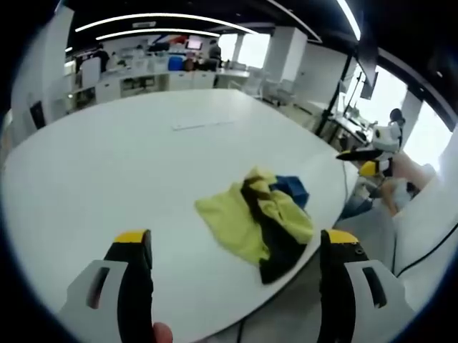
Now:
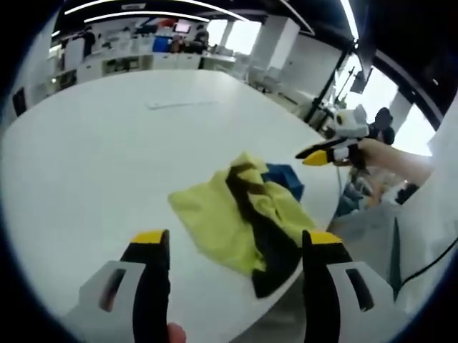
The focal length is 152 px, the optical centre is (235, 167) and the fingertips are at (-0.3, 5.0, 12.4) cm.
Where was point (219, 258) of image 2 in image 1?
[234, 251]
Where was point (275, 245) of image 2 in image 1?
[278, 240]
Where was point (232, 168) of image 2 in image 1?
[245, 180]
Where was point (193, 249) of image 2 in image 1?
[214, 243]
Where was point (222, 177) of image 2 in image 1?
[238, 187]
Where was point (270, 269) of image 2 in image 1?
[272, 259]
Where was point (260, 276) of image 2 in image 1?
[266, 265]
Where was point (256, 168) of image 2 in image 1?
[264, 180]
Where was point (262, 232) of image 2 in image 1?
[268, 230]
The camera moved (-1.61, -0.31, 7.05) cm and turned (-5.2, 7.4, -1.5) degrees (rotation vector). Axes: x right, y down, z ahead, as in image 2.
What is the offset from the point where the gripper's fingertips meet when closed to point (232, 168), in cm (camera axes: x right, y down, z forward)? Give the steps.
In image 1: (245, 180)
Lens distortion: small
Corrected for the turn = (245, 180) rotated by (5.2, -7.4, 1.5) degrees = (225, 166)
Shift in x = 225 − 232 = -7 px, too small to triangulate
Estimated depth ≈ 28.1 cm
Right of the camera = (x − centre x) × depth ÷ focal length = (232 − 235) × 28.1 ÷ 152 = -0.6 cm
Down from the camera = (y − centre y) × depth ÷ focal length = (168 − 167) × 28.1 ÷ 152 = 0.2 cm
Offset = (right, down, depth) − fingertips = (-0.6, 0.2, 28.1) − (-0.3, 5.0, 12.4) = (-0.3, -4.8, 15.7) cm
Would the fingertips close on that exact spot? no
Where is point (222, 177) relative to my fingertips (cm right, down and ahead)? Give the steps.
In image 1: (238, 187)
Lens distortion: small
Corrected for the turn = (238, 187) rotated by (5.2, -7.4, 1.5) degrees = (218, 173)
Shift in x = 218 − 222 = -4 px, too small to triangulate
Estimated depth ≈ 29.5 cm
Right of the camera = (x − centre x) × depth ÷ focal length = (222 − 235) × 29.5 ÷ 152 = -2.5 cm
Down from the camera = (y − centre y) × depth ÷ focal length = (177 − 167) × 29.5 ÷ 152 = 1.9 cm
Offset = (right, down, depth) − fingertips = (-2.5, 1.9, 29.5) − (-0.3, 5.0, 12.4) = (-2.2, -3.1, 17.1) cm
Would the fingertips close on that exact spot? no
